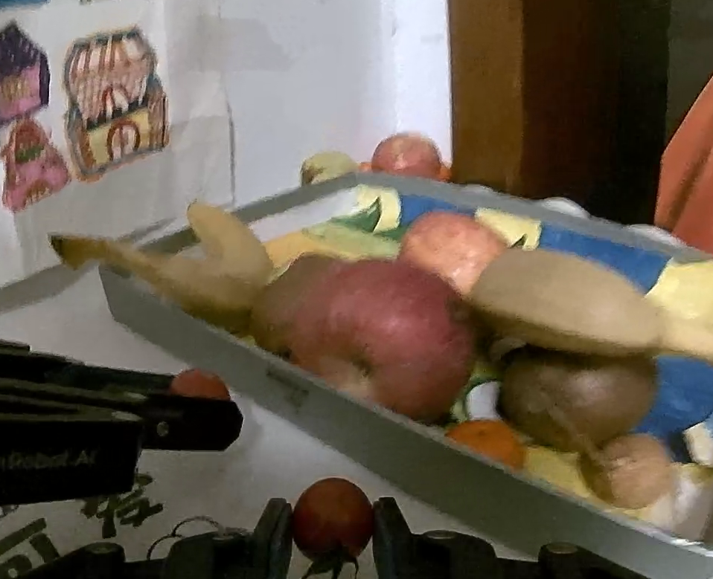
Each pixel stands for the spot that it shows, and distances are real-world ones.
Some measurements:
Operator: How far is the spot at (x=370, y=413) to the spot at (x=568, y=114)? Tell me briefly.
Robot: 0.526m or so.
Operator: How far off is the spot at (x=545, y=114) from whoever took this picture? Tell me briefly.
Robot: Depth: 0.540m.
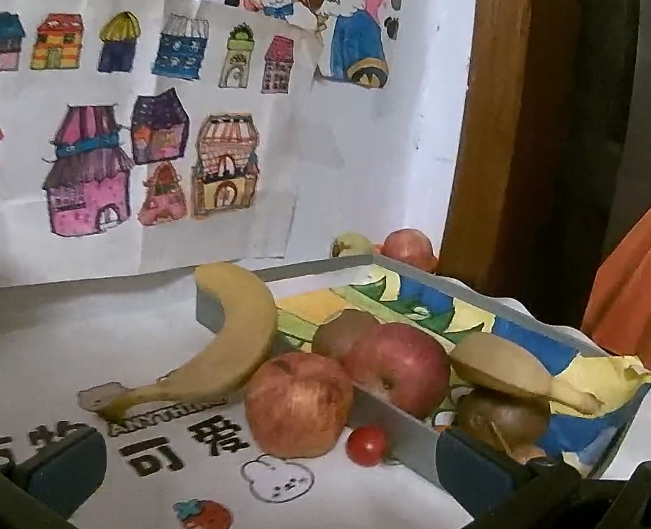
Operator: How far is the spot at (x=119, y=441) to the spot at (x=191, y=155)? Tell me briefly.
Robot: 0.273m or so.
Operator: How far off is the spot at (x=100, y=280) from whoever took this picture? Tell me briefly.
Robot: Depth: 0.426m.
